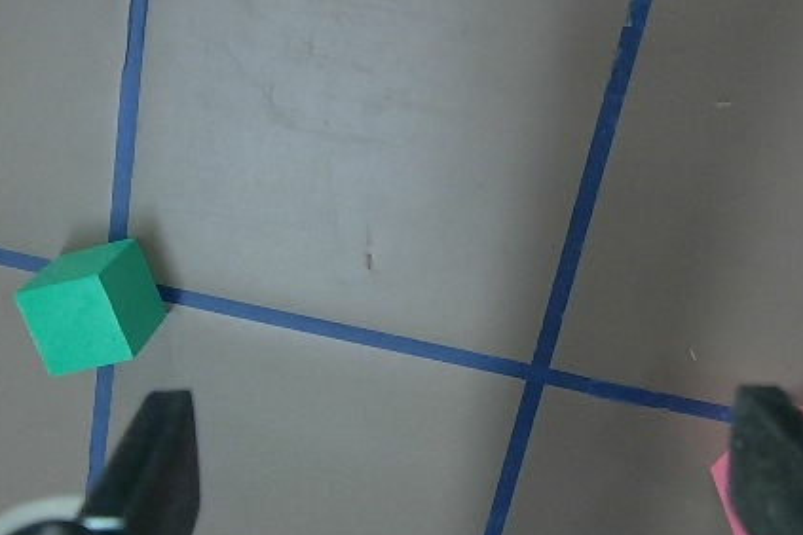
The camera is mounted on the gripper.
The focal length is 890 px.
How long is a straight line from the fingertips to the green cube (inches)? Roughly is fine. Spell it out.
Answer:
Thirteen inches
